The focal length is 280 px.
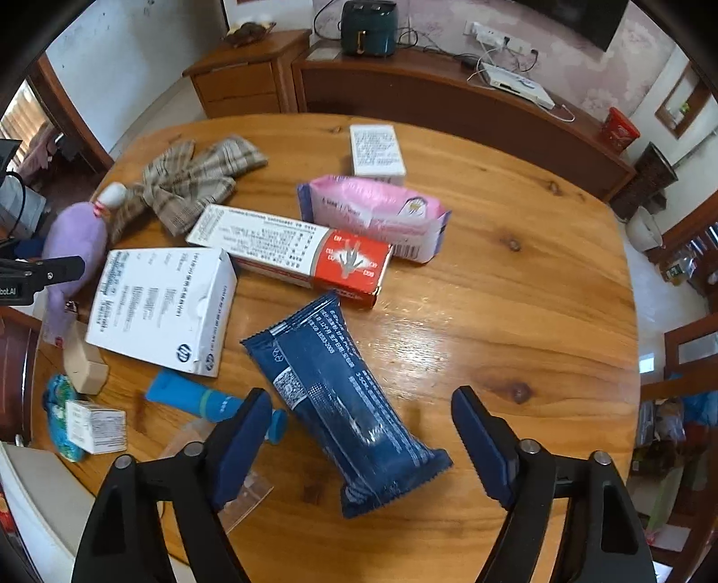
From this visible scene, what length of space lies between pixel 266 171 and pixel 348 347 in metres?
0.171

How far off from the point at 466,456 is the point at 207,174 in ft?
0.932

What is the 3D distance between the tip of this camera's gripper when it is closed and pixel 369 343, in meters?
0.040

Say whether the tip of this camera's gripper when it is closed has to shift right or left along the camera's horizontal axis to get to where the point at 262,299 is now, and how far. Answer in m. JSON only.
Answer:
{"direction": "left", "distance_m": 0.065}

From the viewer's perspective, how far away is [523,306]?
17.8 centimetres

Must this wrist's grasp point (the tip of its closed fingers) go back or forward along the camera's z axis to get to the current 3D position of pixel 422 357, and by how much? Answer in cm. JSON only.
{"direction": "forward", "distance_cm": 3.5}

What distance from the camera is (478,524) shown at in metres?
0.132

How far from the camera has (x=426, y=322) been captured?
170mm

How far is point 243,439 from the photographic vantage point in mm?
82

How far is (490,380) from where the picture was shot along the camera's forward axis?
16.2 centimetres

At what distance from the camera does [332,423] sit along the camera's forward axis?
0.408ft

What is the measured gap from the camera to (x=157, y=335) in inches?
5.05

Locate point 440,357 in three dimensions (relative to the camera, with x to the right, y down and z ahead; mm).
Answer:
(50, 31, 165)

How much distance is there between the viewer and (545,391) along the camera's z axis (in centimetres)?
16.0

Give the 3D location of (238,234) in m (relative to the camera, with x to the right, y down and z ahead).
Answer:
(-0.077, -0.047, 0.160)

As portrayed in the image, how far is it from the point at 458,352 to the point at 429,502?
100mm

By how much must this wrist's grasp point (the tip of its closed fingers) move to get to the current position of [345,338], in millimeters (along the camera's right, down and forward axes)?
(-8, -21, 11)

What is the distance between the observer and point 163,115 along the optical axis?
1054mm

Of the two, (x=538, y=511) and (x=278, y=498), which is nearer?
(x=538, y=511)

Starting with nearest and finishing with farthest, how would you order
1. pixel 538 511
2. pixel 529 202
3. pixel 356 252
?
pixel 538 511, pixel 356 252, pixel 529 202

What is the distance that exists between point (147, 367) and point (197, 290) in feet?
0.274

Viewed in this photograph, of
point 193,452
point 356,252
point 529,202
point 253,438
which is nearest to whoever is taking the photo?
point 193,452

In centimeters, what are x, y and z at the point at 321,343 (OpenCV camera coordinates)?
(-1.9, 1.8, 13.7)

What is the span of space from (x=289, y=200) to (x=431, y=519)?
25.1 cm

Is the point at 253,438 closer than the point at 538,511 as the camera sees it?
No

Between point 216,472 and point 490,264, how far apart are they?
20.3 cm

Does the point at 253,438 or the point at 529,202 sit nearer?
the point at 253,438
